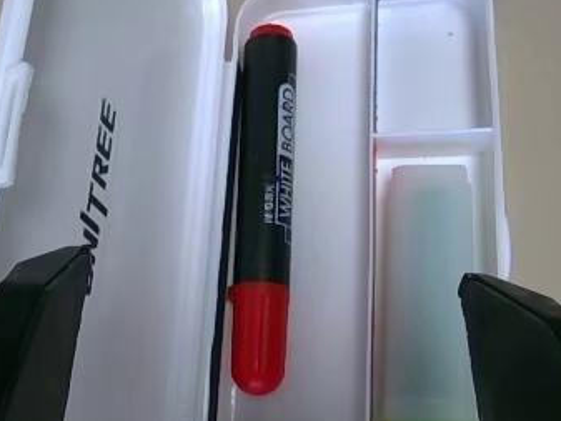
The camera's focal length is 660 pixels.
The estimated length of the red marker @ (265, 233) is 5 inches.
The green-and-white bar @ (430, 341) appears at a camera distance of 7 inches.
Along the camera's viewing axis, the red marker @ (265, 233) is 8 inches out.
